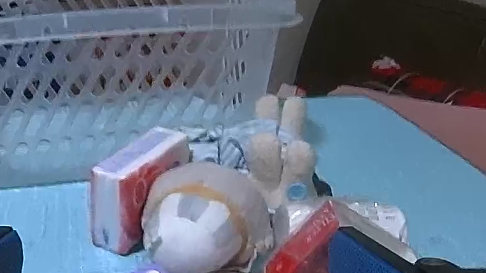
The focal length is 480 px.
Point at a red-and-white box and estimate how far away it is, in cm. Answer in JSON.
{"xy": [134, 188], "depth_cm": 25.9}
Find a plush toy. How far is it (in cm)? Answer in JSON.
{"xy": [207, 232], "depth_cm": 21.9}
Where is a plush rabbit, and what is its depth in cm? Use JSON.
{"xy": [271, 149], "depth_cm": 28.1}
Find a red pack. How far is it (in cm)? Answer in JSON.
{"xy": [302, 270], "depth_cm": 19.3}
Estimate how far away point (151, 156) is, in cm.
27.4
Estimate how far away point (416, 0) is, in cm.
113.3
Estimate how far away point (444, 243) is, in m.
0.28
